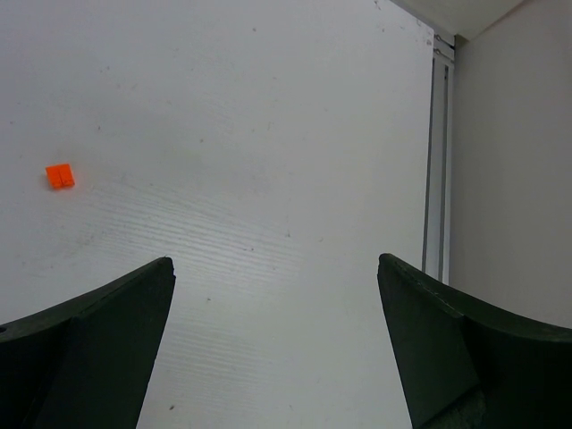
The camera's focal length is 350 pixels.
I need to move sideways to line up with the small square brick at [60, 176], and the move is 16.6cm left.
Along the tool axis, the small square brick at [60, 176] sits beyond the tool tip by 11.2cm.
